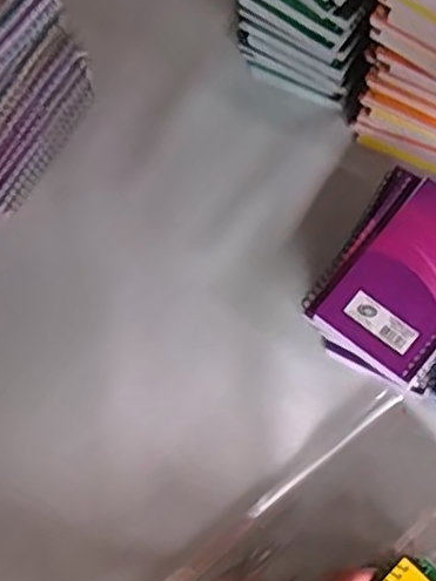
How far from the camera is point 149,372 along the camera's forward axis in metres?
0.555

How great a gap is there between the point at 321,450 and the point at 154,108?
306 mm

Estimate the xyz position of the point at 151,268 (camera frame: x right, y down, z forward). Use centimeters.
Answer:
(-5.1, -1.5, 57.8)

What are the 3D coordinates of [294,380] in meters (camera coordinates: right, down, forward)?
(0.057, 0.068, 0.537)

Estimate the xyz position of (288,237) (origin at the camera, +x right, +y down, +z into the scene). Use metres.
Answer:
(0.055, -0.039, 0.580)

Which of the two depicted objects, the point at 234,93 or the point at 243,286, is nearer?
the point at 243,286

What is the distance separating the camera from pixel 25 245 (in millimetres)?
604

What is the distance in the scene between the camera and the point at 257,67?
0.635m

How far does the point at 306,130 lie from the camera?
0.616 meters

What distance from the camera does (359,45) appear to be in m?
0.568

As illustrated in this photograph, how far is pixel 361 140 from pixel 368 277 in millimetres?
150

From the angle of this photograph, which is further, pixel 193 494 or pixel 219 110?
pixel 219 110

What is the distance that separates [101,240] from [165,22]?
0.714ft

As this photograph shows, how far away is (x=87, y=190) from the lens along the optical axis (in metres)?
0.603

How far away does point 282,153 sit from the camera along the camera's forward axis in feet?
1.994

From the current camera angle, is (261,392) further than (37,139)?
No

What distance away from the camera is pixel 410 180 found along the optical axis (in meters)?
0.541

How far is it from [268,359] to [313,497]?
0.108 metres

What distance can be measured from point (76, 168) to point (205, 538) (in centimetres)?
30.7

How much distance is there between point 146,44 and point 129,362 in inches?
11.02

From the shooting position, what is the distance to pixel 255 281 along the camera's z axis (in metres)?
0.568
